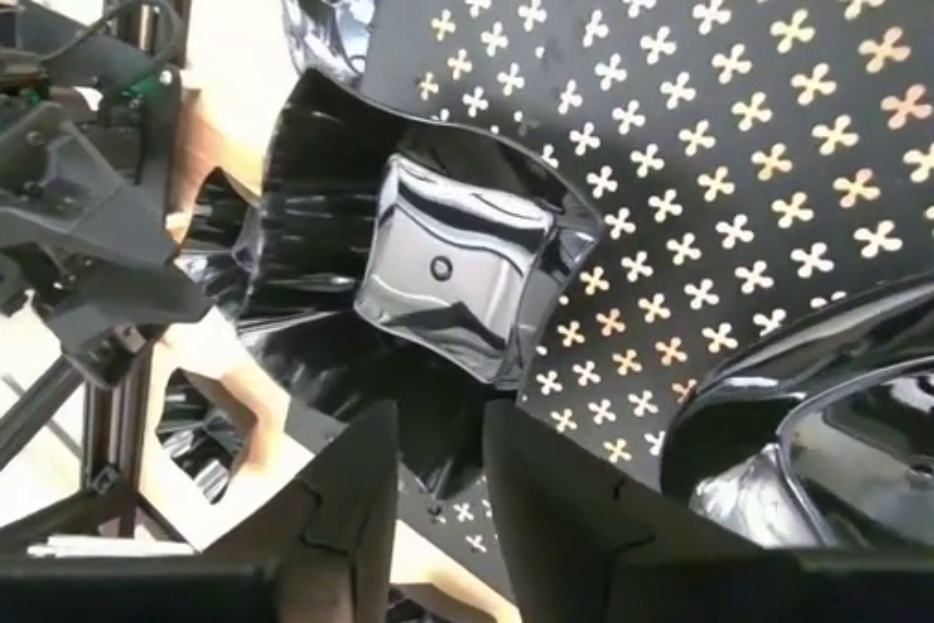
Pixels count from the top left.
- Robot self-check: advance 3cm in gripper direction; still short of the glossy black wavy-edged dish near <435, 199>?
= Yes
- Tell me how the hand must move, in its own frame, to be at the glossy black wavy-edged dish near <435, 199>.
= 0.2cm to the right; 3.0cm up; 6.7cm forward
